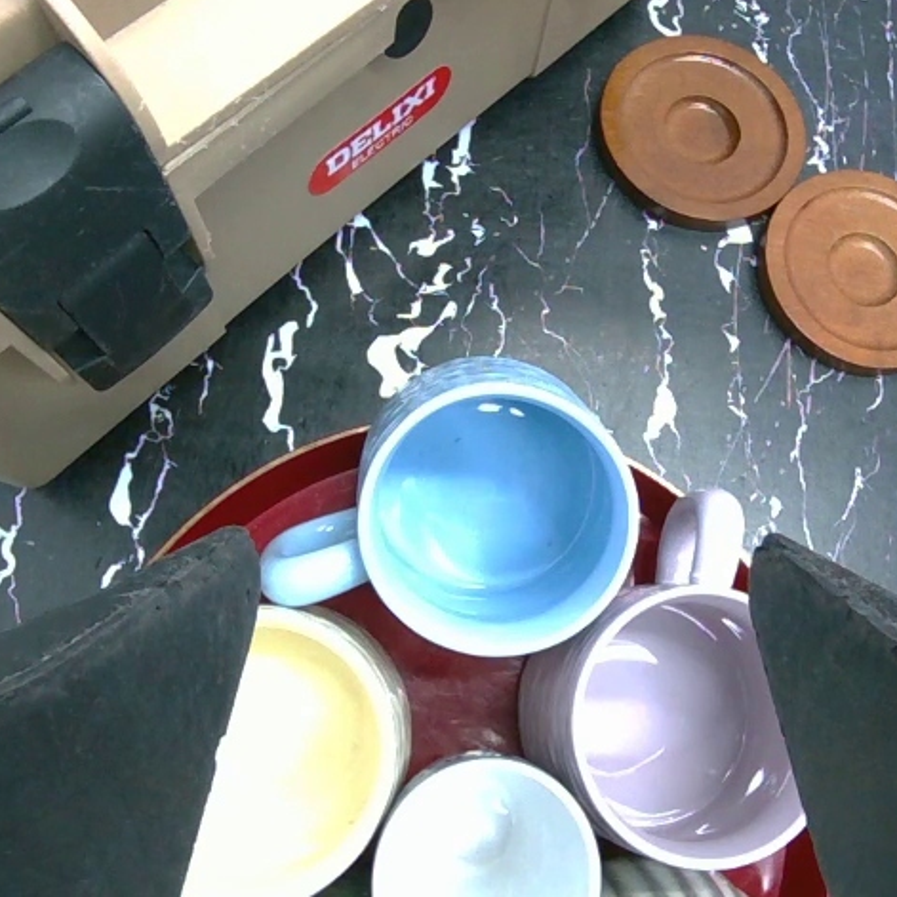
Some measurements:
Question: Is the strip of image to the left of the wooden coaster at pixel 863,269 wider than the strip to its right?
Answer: yes

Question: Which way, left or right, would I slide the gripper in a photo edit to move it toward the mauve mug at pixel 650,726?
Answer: right

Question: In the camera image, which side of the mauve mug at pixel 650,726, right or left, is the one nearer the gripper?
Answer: left

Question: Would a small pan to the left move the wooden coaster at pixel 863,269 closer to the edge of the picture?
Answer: yes

